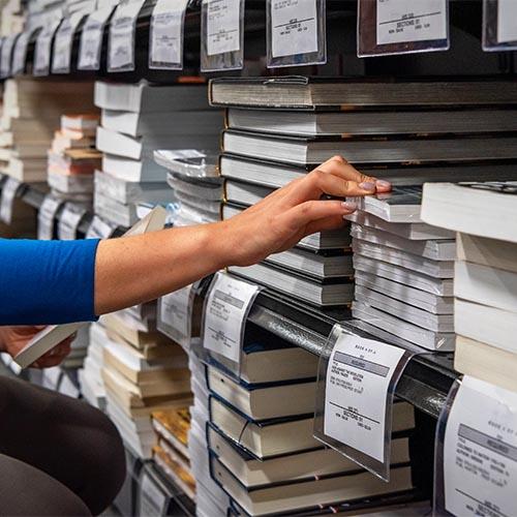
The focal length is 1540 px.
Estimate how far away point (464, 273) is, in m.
1.35
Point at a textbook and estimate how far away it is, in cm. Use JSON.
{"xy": [68, 331], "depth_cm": 195.0}
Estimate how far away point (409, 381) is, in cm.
139.2
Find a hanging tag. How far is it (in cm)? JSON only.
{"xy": [358, 397], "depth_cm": 144.7}
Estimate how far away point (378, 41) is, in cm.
139.2
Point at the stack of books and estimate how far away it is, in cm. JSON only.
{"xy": [402, 271], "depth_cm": 147.6}
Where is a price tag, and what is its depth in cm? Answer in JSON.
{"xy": [226, 315], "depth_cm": 173.5}
